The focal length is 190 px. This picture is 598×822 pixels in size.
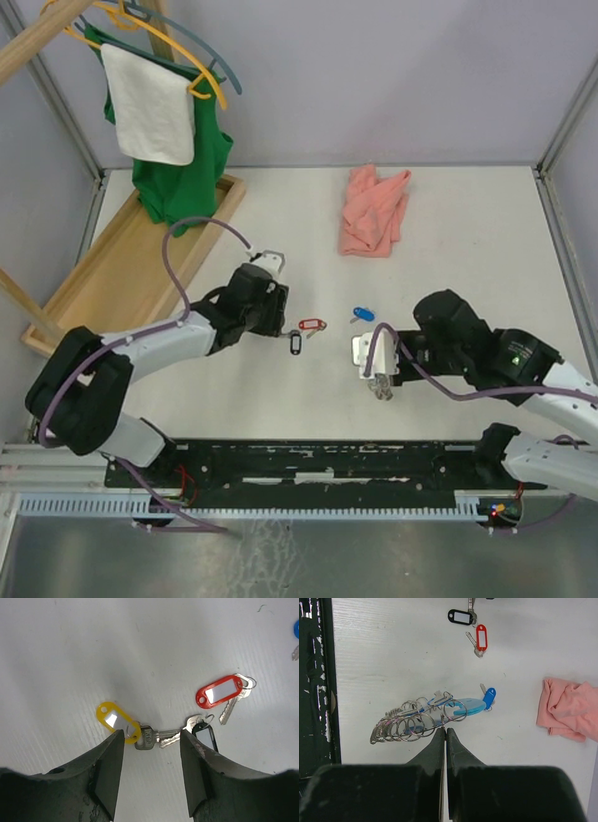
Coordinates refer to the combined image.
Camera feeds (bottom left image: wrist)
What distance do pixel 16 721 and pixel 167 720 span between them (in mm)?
139

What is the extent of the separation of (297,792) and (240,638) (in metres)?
0.182

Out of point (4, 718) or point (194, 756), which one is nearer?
point (194, 756)

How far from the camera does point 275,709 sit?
0.192 meters

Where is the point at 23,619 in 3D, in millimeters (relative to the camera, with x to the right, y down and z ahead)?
(-109, -78, 163)

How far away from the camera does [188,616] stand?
173mm

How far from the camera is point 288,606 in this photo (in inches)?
7.08

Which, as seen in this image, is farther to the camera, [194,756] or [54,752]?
[54,752]

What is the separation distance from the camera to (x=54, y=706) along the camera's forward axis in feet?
0.570

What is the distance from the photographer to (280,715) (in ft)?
0.635

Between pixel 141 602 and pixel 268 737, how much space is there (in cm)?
18.6

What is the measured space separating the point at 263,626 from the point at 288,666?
1.93 inches

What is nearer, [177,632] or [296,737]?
[177,632]

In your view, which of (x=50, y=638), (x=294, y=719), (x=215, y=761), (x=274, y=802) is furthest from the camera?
(x=294, y=719)

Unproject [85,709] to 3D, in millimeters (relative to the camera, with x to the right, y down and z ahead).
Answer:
(-59, 0, 176)

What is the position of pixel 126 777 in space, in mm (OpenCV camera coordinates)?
(-22, 66, 188)

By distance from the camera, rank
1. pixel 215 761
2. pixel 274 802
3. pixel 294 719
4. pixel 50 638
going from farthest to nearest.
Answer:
pixel 294 719
pixel 50 638
pixel 215 761
pixel 274 802

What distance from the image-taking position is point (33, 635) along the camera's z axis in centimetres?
16.5

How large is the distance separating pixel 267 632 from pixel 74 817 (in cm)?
21.6

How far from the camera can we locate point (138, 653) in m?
0.174

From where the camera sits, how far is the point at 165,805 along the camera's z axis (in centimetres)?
19.5

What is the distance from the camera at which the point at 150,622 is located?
0.562 feet

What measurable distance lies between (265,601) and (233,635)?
0.045 metres
